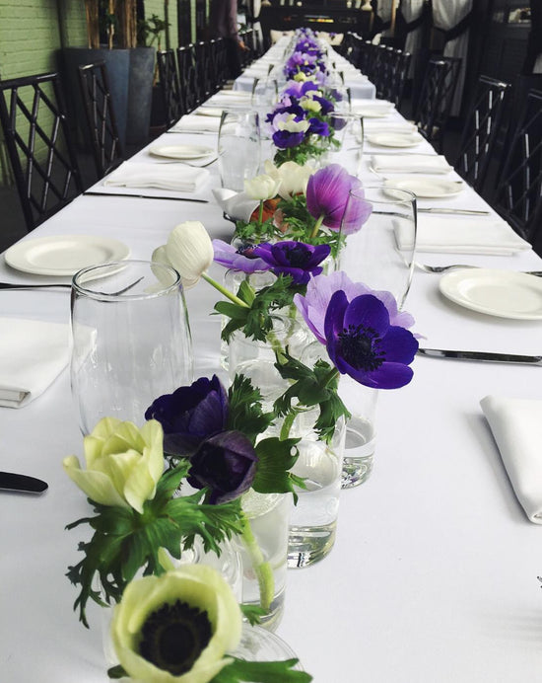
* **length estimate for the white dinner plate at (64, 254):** 0.16 metres.
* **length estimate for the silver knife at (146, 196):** 0.20 metres.
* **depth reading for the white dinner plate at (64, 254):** 1.27 metres.
